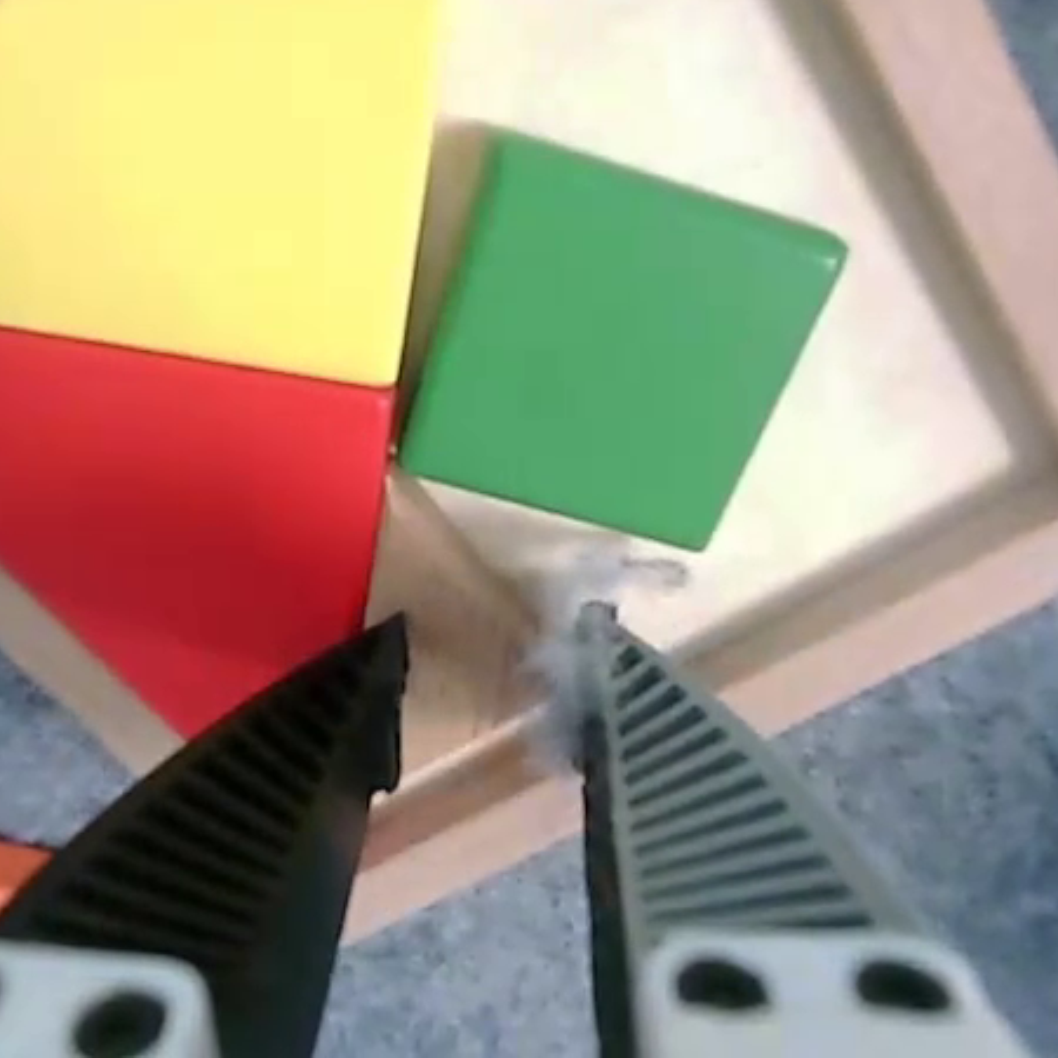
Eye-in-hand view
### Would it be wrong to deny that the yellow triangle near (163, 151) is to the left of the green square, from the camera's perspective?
yes

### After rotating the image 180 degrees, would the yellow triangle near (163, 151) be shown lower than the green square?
yes

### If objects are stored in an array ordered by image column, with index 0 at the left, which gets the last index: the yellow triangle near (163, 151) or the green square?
the green square

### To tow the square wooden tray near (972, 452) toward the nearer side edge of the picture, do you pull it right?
yes

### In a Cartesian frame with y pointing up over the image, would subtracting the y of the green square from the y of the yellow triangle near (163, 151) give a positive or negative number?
positive

